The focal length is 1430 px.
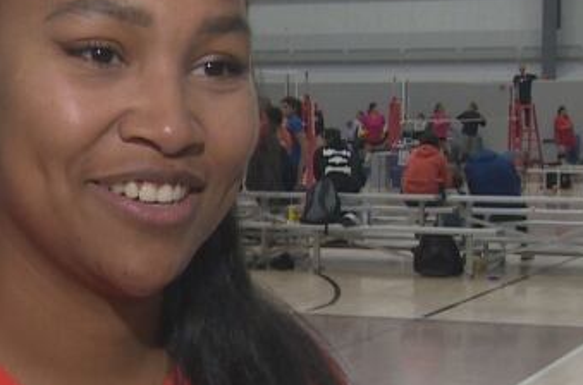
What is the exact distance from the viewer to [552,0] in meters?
33.0

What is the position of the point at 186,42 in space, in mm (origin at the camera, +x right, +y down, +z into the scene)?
(-91, -131, 1245)

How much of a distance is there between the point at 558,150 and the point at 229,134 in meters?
31.9

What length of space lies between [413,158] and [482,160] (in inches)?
27.6

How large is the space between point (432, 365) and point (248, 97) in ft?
24.5

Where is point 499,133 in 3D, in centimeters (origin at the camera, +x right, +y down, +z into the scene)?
(495, -142, 3478)

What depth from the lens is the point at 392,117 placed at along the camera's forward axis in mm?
28877

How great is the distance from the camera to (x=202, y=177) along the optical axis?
125 cm

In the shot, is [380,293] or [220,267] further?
[380,293]

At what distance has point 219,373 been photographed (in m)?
1.44

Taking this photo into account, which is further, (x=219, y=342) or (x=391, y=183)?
(x=391, y=183)

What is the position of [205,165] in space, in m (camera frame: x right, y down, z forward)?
(-0.08, -0.02, 1.26)

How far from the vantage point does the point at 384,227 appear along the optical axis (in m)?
13.9

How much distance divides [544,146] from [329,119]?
5.41 meters

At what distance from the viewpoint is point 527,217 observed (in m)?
15.7

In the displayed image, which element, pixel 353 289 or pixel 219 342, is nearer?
pixel 219 342

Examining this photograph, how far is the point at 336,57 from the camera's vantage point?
35.4 metres

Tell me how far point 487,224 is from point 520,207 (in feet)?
2.50

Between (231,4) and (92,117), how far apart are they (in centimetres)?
18

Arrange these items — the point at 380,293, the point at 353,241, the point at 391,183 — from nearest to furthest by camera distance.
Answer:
the point at 380,293 → the point at 353,241 → the point at 391,183

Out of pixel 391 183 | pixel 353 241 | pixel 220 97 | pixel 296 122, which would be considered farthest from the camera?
pixel 391 183

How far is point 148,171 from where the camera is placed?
121cm

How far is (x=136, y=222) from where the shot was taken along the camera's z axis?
122 centimetres
